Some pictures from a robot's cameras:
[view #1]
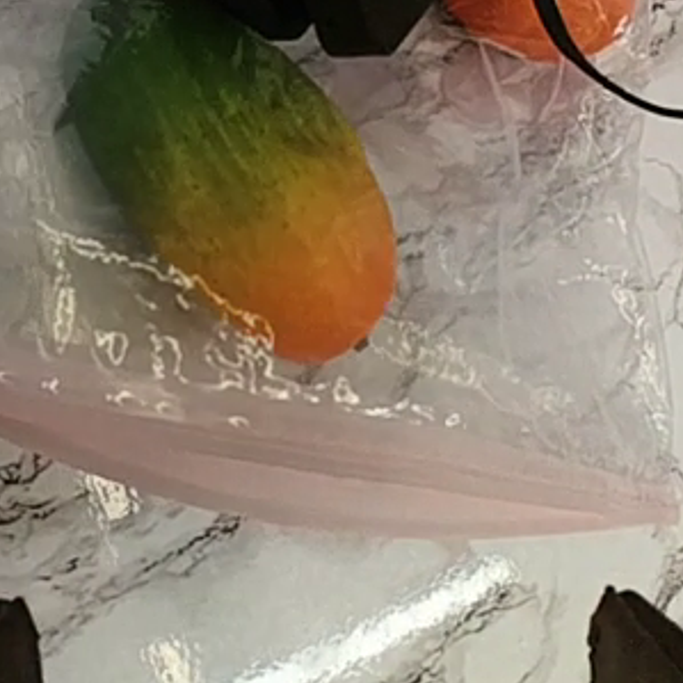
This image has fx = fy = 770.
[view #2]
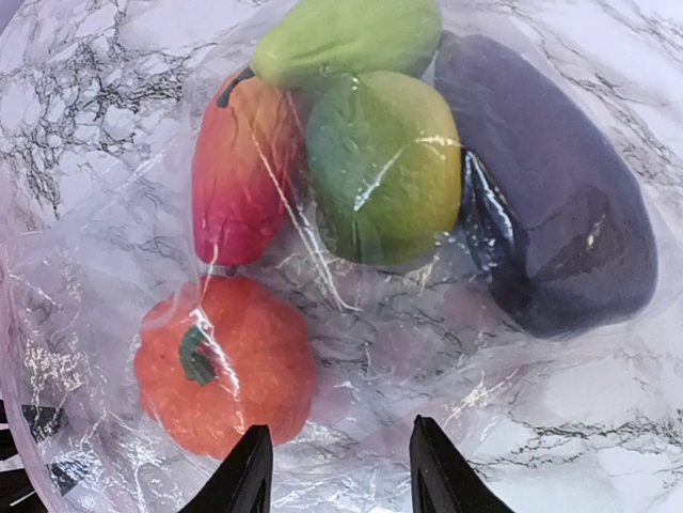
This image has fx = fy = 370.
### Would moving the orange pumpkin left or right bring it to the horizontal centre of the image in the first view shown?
left

